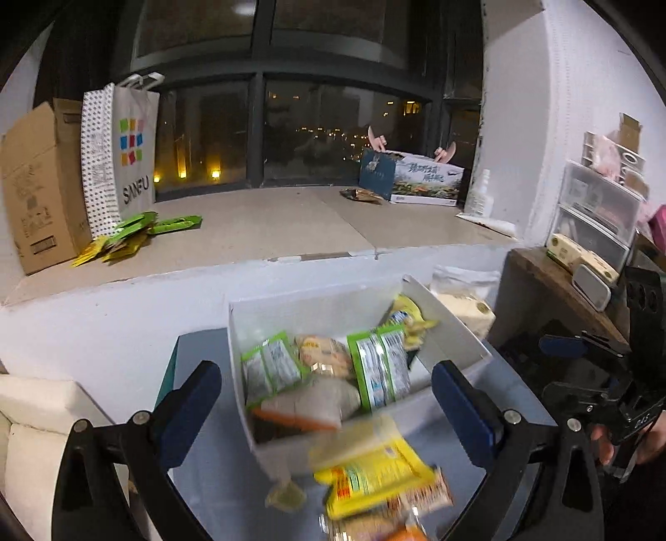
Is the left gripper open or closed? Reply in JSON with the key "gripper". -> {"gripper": "open"}
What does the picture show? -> Two black robot grippers reach toward an open white box of packaged snacks on a grey-blue table, below a wide window ledge holding bags and boxes.
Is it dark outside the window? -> Yes, it is dark outside.
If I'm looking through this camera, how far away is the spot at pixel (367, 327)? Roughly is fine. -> 44 centimetres
